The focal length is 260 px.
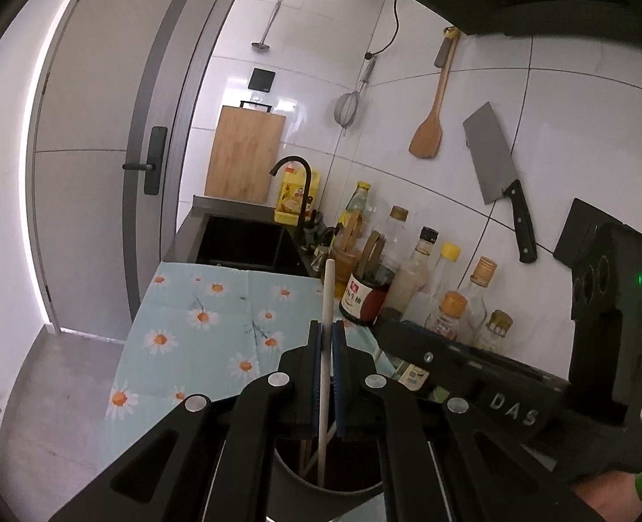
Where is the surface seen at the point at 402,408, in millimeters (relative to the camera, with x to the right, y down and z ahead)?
(23, 43, 66)

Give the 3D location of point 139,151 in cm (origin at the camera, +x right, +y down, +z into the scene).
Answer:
(-74.0, -44.3, 82.0)

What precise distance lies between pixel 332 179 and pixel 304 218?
0.214 metres

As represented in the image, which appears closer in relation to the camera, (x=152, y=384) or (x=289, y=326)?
(x=152, y=384)

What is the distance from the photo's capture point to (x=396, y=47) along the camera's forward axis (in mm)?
656

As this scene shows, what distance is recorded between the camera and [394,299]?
1.614ft

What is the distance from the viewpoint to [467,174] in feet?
1.384

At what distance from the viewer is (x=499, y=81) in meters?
0.323

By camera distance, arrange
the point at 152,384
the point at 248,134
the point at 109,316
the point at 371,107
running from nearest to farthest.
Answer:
the point at 152,384 → the point at 371,107 → the point at 248,134 → the point at 109,316

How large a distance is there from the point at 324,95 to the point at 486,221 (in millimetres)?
846

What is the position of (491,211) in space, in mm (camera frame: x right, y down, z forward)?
(283, -83, 371)

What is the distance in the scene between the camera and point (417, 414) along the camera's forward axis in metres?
0.063

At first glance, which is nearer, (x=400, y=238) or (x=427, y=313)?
(x=427, y=313)

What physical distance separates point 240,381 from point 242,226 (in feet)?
2.426

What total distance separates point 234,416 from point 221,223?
979 mm

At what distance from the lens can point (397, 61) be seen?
25.39 inches

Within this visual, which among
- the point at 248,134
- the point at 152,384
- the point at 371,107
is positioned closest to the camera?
the point at 152,384

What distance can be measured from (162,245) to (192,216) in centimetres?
30.4

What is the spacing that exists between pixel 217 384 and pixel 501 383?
1.182 feet

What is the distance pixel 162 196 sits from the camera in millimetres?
937

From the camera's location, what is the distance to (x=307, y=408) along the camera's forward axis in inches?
2.86

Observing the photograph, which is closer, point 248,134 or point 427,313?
point 427,313

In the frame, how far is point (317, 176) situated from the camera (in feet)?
3.389
